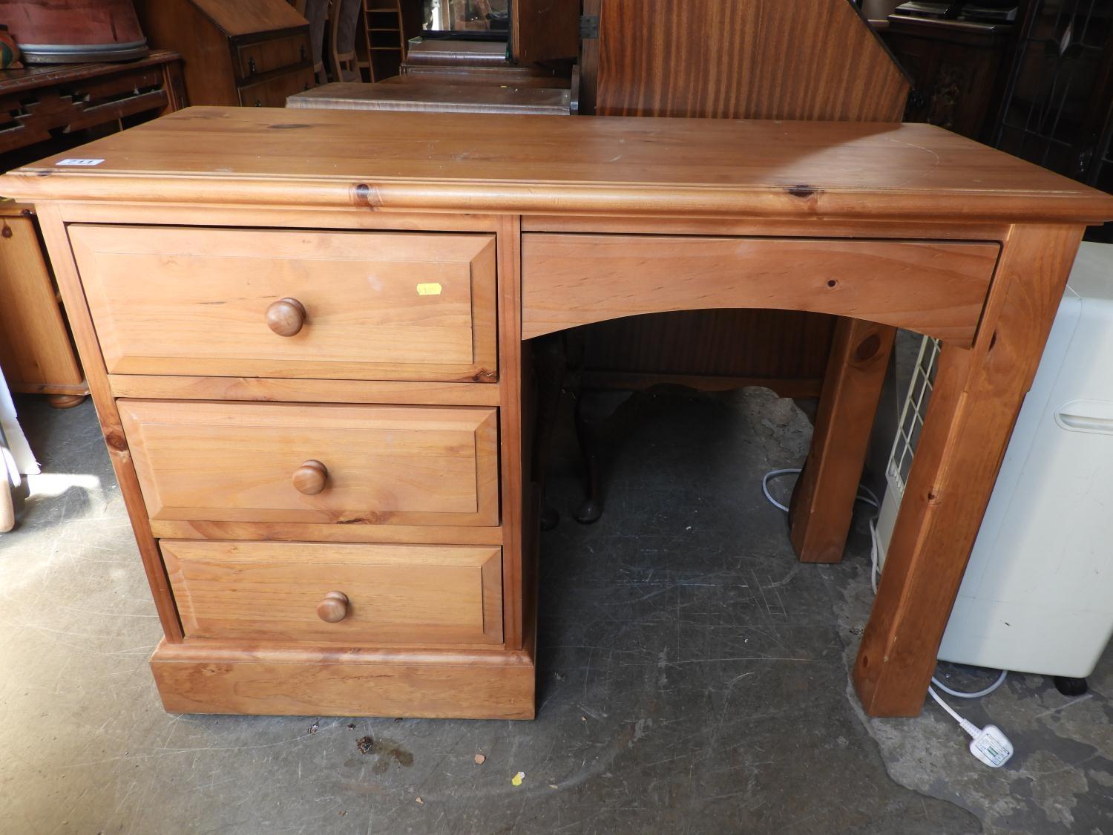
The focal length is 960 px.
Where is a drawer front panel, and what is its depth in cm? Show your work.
Position in the image: (756, 280)
Edges: (522, 276), (986, 283)
Apparent span = √((986 − 522)² + (283 − 276)²) = 464 px
True span ≈ 49.5 cm
Distance from the camera = focal length × true span ÷ apparent span = 960 × 49.5 ÷ 464 = 102.4 cm
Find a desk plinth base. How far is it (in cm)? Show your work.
Position in the image: (344, 681)
Edges: (157, 678), (531, 688)
Apparent span = √((531 − 157)² + (688 − 678)²) = 374 px
True span ≈ 48.7 cm
Distance from the camera = focal length × true span ÷ apparent span = 960 × 48.7 ÷ 374 = 125.0 cm
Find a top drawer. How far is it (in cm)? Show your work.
Position in the image: (289, 302)
Edges: (86, 292), (493, 312)
Apparent span = √((493 − 86)² + (312 − 292)²) = 407 px
True span ≈ 43.6 cm
Distance from the camera = focal length × true span ÷ apparent span = 960 × 43.6 ÷ 407 = 102.8 cm
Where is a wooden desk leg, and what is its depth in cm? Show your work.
Position in the image: (957, 469)
Edges: (874, 712), (1044, 228)
Apparent span = √((1044 − 874)² + (712 − 228)²) = 513 px
True span ≈ 61.6 cm
Distance from the camera = focal length × true span ÷ apparent span = 960 × 61.6 ÷ 513 = 115.3 cm
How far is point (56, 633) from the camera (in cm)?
141.6
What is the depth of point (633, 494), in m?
1.790
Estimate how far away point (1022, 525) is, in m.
1.245
